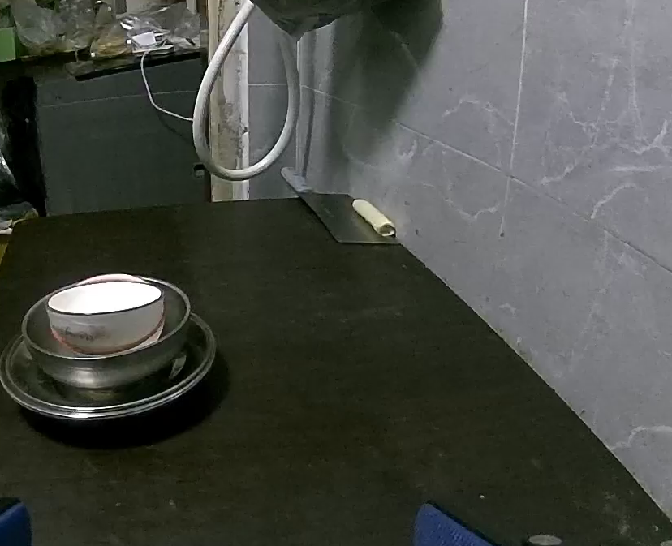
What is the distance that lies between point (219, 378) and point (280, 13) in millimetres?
467

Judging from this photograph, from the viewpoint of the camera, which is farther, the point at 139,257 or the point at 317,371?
the point at 139,257

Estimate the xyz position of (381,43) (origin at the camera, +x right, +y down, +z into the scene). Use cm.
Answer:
(6.7, -29.1, 72.3)

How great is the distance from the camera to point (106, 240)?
688 mm

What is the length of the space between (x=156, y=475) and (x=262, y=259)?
35.1cm

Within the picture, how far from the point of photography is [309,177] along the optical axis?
40.91 inches

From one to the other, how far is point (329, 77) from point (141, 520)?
0.756 metres

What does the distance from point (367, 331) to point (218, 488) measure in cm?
23.1

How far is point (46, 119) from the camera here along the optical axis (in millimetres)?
1240

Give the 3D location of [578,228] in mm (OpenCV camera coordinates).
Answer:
(191, -39, 445)

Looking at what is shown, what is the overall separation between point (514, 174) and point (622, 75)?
0.157m

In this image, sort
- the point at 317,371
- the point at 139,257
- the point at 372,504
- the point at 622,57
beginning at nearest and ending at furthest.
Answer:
the point at 372,504
the point at 622,57
the point at 317,371
the point at 139,257

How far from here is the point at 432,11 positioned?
23.67 inches

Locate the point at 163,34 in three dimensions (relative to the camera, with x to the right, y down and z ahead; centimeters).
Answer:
(-42.3, -63.9, 144.4)

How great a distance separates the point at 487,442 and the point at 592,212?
18.8 centimetres

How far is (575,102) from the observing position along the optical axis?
0.430 metres

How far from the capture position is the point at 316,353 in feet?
1.611

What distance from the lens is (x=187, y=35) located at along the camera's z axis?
1.459 meters

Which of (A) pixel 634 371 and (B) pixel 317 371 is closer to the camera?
(A) pixel 634 371

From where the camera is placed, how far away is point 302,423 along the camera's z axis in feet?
1.335

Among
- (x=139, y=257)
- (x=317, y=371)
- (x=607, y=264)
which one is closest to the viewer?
(x=607, y=264)

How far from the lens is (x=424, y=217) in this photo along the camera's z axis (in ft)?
2.239

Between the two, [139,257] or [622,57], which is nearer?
[622,57]
